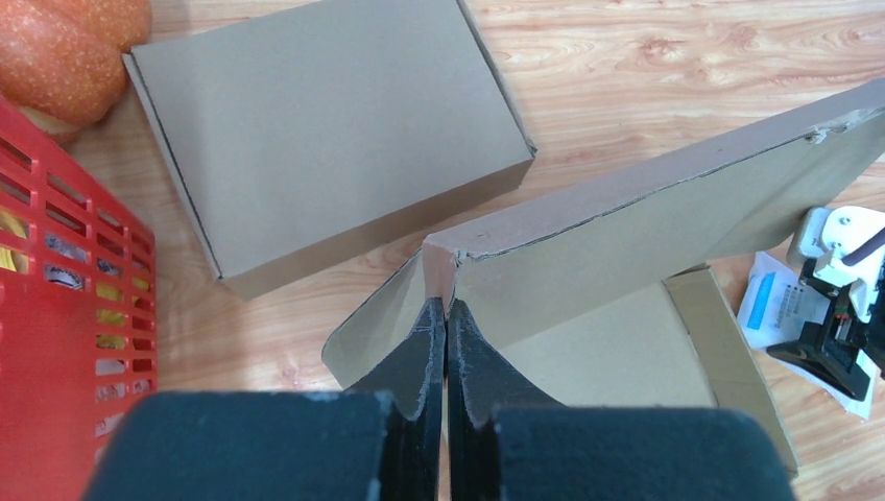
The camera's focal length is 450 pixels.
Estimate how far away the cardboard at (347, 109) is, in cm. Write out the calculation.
Actual size ≈ 26.0 cm
Opposite edges: (173, 181), (486, 52)
Size in pixels = √((486 - 173)² + (181 - 52)²) = 339 px
Depth = focal length · actual size / size in pixels = 450 · 26.0 / 339 = 34.5 cm
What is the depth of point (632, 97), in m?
0.47
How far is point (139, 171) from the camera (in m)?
0.37
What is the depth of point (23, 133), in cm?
19.5
